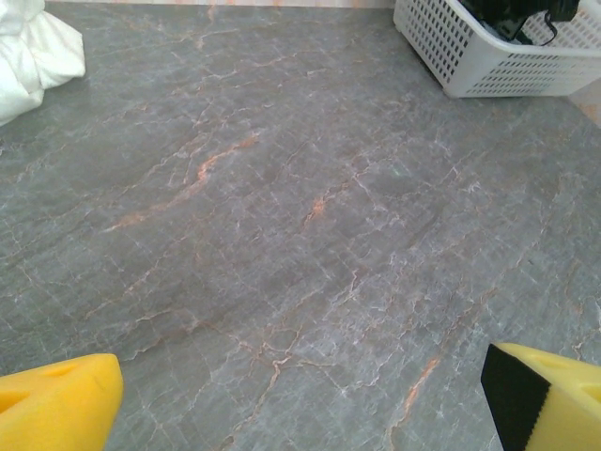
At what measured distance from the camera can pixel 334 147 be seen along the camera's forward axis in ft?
1.339

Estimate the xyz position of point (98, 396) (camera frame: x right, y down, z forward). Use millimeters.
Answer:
(-45, 39, 83)

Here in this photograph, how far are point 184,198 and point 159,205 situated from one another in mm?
22

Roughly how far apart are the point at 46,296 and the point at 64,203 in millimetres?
78

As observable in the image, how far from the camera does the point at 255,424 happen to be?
0.243 metres

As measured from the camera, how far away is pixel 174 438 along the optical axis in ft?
0.747

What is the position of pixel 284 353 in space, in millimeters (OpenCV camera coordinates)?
(-9, 94, 273)

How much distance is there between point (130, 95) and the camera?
370mm

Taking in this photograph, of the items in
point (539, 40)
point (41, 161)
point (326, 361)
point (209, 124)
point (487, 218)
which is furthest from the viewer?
point (539, 40)

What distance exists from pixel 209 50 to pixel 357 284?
329 mm

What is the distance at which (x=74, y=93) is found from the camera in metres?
0.352

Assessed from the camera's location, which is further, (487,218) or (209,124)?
(487,218)

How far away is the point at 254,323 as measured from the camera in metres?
0.279

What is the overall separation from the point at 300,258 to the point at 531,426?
0.250 meters

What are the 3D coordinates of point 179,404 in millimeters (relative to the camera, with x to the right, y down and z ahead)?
(-75, 116, 238)

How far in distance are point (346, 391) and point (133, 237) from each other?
20.1cm

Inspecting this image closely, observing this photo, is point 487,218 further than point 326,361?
Yes

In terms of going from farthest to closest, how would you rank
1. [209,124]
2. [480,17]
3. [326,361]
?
[480,17], [209,124], [326,361]

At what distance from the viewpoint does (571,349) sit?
0.344 meters

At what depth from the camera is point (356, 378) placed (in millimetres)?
278

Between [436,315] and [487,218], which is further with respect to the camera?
[487,218]

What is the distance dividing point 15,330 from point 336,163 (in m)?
0.305

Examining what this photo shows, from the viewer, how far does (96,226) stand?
287 mm
